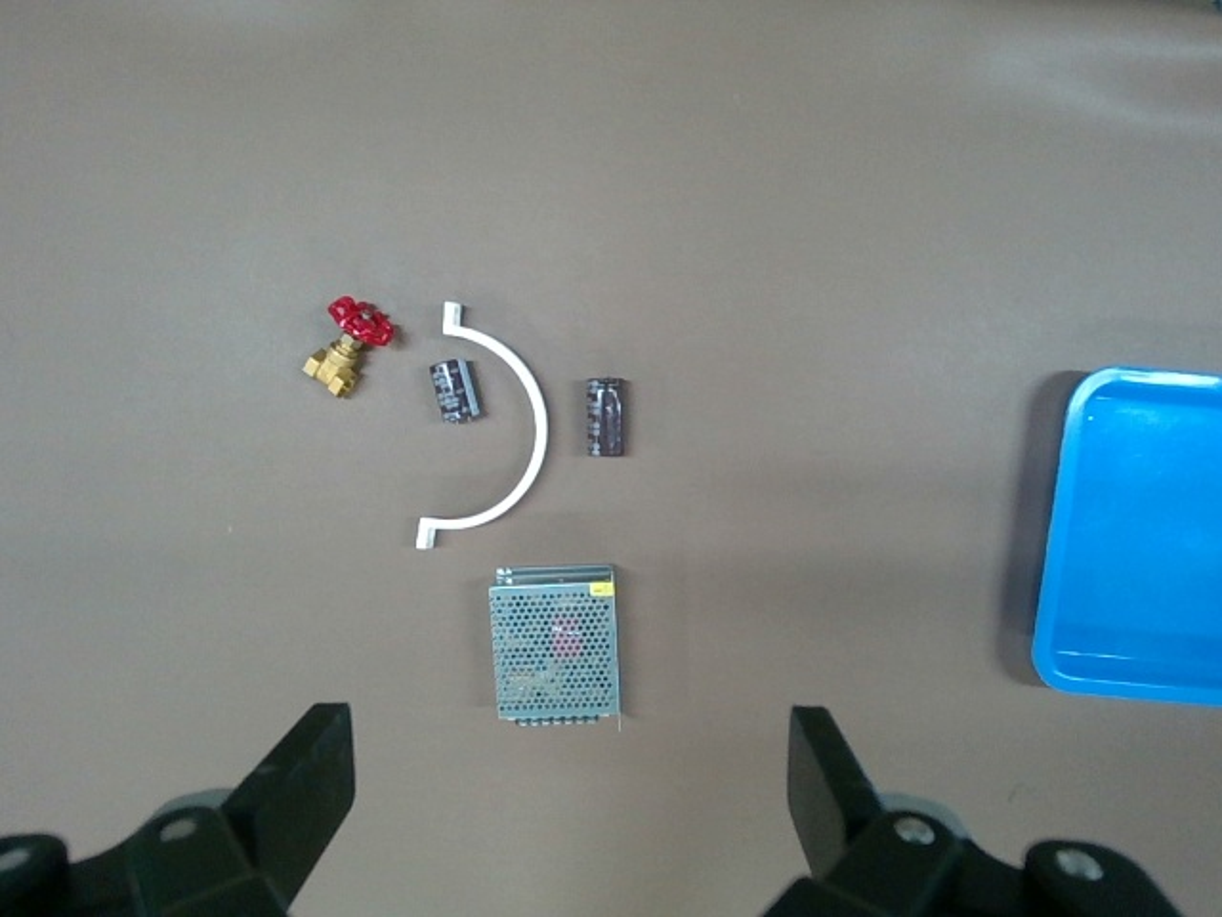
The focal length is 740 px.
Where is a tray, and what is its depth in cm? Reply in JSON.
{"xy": [1131, 591], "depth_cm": 61.7}
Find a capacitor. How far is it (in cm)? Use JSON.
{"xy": [604, 392], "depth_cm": 58.5}
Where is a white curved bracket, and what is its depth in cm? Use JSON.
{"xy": [451, 310], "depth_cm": 58.3}
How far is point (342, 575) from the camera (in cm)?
61.9
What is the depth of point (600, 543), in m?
0.616
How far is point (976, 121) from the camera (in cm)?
58.4
